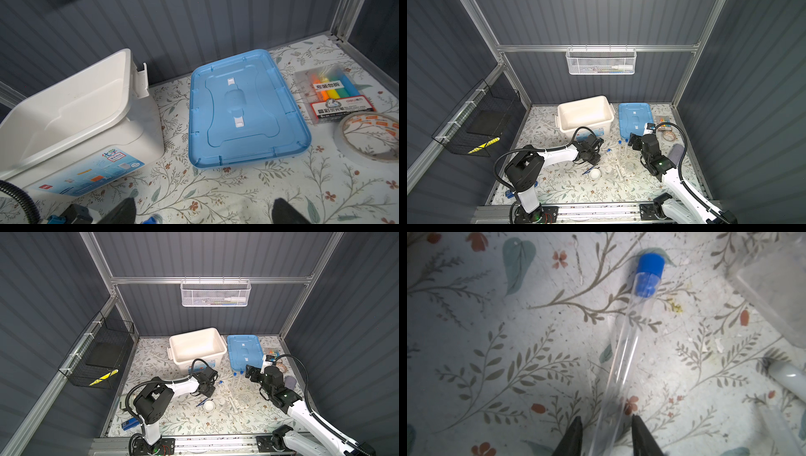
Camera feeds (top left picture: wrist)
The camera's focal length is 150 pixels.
How far must the jaws travel forward to reach the level of the marker pack seen at [332, 91]? A rough figure will do. Don't use digits.

two hundred thirty-seven millimetres

Looking down from my wrist, is the marker pack seen at [332, 91] off to my left?

no

